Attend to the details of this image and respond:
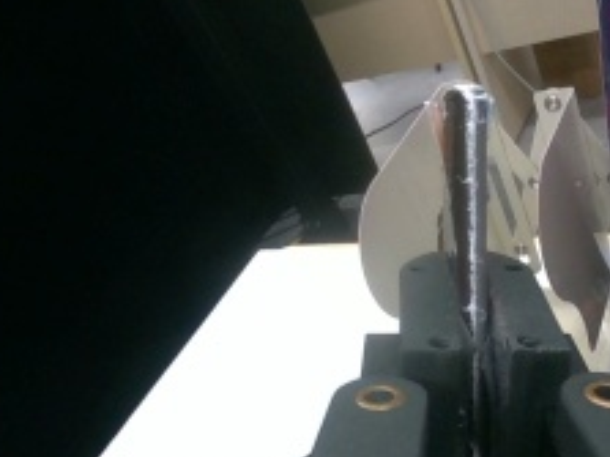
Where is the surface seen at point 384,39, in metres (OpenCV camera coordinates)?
(0.236, -0.550, 1.752)

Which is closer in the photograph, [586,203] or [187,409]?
[586,203]

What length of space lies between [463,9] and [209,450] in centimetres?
142.6

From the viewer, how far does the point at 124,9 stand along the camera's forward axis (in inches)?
56.22

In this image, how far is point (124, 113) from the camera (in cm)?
141.3

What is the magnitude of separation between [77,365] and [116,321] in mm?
122

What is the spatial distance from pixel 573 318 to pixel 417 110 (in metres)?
1.995

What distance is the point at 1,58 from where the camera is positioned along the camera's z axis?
47.66 inches

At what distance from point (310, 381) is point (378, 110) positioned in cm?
209.5

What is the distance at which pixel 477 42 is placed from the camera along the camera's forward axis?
1.610 m

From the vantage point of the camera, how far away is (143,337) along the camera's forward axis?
1412mm

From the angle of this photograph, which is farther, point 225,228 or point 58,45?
point 225,228

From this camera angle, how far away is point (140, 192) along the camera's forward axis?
4.710ft

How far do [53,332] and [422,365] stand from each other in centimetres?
127.9

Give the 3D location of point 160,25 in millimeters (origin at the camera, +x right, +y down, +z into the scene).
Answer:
(-330, -474, 1500)

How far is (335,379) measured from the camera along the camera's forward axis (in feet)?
1.477

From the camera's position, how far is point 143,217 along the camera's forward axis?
143.5 cm

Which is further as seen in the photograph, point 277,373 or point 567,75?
point 567,75

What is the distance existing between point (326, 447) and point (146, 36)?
1.521 m

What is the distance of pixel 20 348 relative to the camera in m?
1.186

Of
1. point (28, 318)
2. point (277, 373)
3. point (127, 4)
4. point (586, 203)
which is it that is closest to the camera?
point (586, 203)

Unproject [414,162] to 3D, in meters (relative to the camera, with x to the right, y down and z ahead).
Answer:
(0.059, -0.035, 0.318)

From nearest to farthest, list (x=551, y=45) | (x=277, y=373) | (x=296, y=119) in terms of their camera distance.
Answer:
(x=277, y=373)
(x=296, y=119)
(x=551, y=45)
